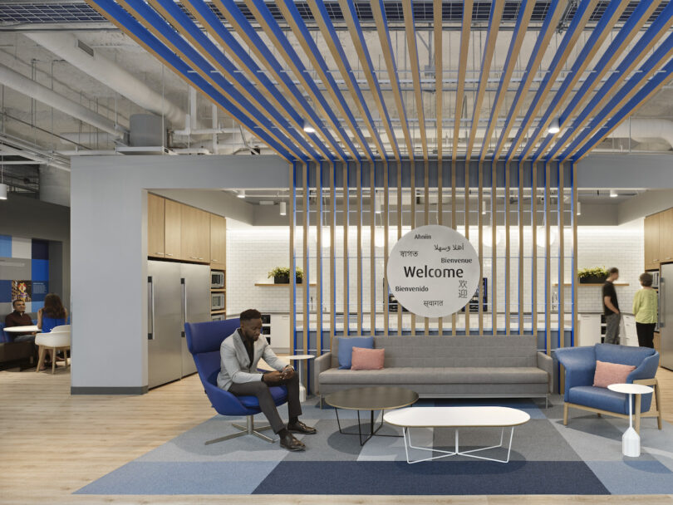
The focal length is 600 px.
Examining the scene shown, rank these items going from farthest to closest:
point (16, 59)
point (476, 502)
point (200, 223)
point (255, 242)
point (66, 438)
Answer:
1. point (255, 242)
2. point (200, 223)
3. point (16, 59)
4. point (66, 438)
5. point (476, 502)

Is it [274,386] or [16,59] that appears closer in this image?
[274,386]

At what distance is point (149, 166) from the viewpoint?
24.8 feet

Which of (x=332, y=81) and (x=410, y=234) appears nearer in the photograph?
(x=332, y=81)

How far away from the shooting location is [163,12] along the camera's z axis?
3.38 m

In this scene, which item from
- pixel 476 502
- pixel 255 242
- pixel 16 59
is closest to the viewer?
pixel 476 502

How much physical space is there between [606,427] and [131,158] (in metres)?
6.14

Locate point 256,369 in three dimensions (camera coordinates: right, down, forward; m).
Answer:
(-0.75, 1.09, 5.62)

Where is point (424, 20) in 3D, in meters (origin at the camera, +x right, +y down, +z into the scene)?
(0.71, -1.88, 4.86)

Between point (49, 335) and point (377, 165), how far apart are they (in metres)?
5.89

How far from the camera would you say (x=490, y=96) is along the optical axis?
8445 mm

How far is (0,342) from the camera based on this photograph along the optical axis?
970cm

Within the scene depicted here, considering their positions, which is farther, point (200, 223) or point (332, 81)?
point (200, 223)

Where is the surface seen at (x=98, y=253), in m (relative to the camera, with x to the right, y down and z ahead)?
(-2.98, 0.02, 7.54)

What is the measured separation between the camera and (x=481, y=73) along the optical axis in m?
4.25

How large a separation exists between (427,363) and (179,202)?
13.6ft

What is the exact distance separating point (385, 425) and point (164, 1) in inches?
163

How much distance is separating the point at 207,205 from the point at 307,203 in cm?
271

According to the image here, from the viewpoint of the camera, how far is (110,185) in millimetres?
7559

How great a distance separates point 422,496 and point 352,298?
8417 mm

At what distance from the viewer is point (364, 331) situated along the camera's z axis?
7441mm

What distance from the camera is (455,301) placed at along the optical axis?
23.8ft

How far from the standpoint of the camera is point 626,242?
12.0 meters
